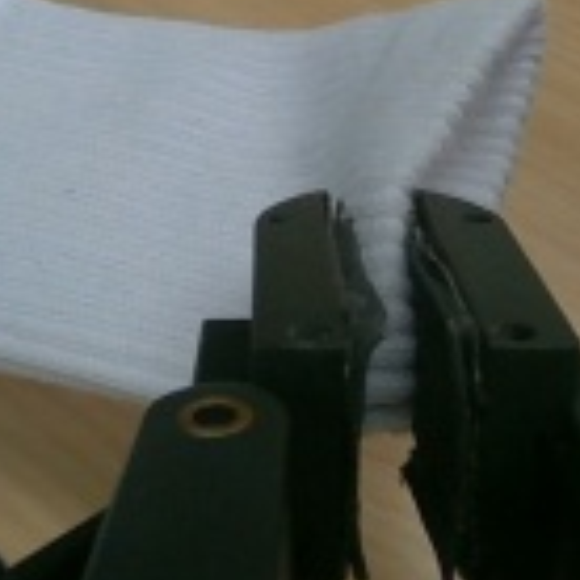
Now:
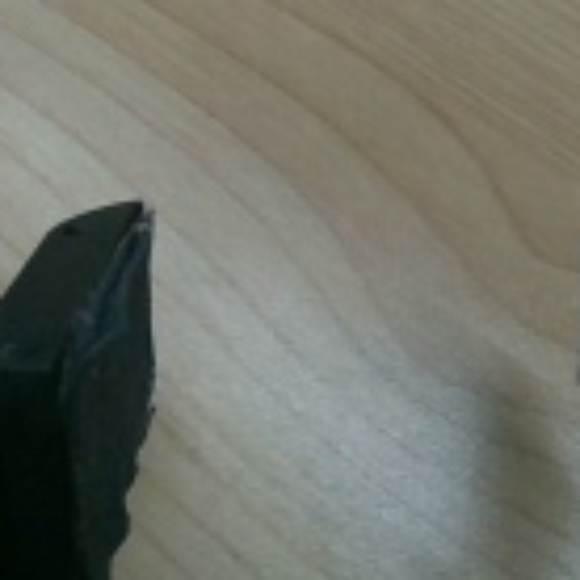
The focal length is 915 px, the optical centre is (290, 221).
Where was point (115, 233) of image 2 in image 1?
on the gripper
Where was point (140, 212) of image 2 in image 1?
on the gripper
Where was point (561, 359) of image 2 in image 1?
hidden
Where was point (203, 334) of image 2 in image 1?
hidden
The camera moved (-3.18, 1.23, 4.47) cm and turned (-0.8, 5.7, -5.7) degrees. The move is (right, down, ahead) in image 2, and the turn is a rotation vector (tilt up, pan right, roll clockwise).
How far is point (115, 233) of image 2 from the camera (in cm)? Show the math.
Same point in image 1: it moves with the camera, so can't triangulate
Depth ≈ 9.1 cm
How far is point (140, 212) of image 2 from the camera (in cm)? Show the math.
Same point in image 1: it moves with the camera, so can't triangulate
Depth ≈ 9.7 cm
